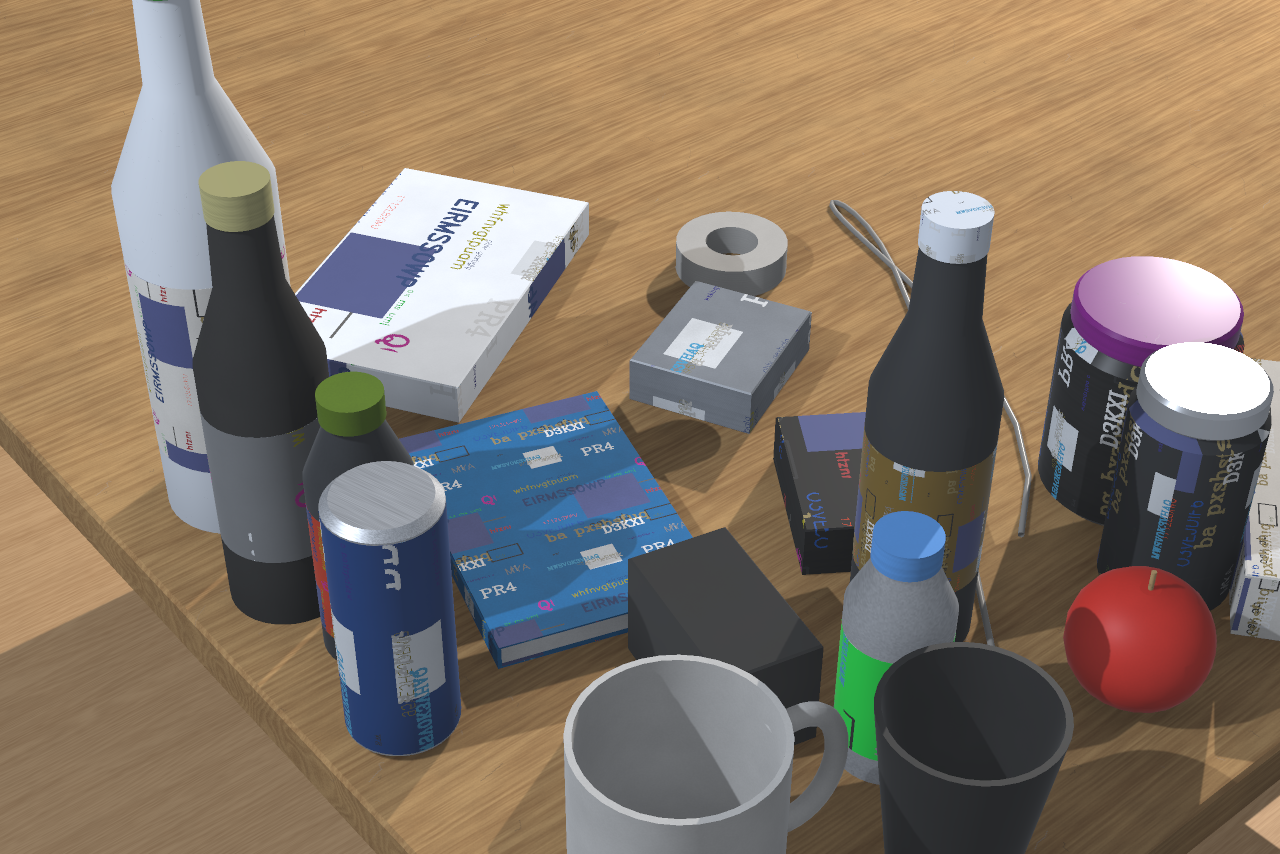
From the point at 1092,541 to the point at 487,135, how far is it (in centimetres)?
53.3

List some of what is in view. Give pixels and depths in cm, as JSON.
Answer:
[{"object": "mug", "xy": [690, 761], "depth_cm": 82.0}, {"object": "jar", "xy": [1188, 466], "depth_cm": 89.0}]

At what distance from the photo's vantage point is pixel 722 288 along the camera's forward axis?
1129mm

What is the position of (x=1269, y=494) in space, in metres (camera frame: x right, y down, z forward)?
(0.311, 0.033, 0.967)

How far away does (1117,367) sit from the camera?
0.947 metres

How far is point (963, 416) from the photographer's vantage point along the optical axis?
84.4cm

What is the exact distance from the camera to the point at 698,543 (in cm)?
90.6

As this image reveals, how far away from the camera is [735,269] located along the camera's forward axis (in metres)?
1.161

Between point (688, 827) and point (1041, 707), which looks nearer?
point (688, 827)

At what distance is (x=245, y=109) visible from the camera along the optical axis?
4.435ft

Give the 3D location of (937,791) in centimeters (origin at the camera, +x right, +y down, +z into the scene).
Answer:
(11.5, 14.1, 75.7)

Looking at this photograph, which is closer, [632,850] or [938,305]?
[632,850]

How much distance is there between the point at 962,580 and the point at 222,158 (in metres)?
0.390

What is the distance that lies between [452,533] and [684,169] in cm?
40.2

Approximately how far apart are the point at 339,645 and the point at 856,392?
1.219ft

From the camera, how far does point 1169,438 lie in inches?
35.01

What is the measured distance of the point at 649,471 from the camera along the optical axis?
3.345ft

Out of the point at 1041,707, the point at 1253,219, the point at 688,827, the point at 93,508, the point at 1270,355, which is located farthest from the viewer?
the point at 1253,219
